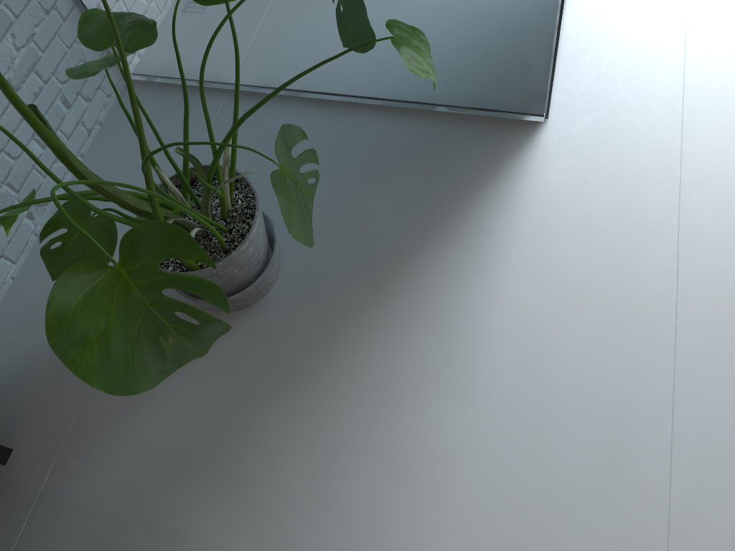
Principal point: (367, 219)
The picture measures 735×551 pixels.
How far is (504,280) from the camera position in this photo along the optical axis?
1593 millimetres

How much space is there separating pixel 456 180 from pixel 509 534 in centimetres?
89

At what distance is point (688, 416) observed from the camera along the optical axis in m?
1.37

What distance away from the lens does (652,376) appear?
1421mm

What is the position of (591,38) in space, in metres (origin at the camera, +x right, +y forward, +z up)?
(0.69, 1.95, 0.56)

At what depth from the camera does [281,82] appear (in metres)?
1.99

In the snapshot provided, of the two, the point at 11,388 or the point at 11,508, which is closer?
the point at 11,508

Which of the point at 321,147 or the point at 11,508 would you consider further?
the point at 321,147

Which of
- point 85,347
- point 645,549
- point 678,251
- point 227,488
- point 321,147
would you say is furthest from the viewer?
point 321,147

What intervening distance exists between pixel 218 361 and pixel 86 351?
2.68ft

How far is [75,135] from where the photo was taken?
1.98 m

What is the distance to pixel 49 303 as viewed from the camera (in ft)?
2.57

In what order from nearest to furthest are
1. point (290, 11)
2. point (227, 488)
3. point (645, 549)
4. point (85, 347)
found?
1. point (85, 347)
2. point (645, 549)
3. point (227, 488)
4. point (290, 11)

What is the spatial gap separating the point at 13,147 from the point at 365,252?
1.02 meters

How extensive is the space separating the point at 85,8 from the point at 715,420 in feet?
6.58

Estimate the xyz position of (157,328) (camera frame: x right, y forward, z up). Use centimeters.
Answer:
(-29, 86, -15)

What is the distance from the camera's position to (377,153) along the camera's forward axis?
1.86 metres

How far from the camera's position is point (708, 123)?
173cm

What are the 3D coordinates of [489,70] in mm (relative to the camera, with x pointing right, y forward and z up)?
(327, 1707, 399)

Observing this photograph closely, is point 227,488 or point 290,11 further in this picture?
point 290,11

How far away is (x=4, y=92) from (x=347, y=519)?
3.50 ft

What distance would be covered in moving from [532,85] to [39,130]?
3.96ft

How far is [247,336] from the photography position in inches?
64.0
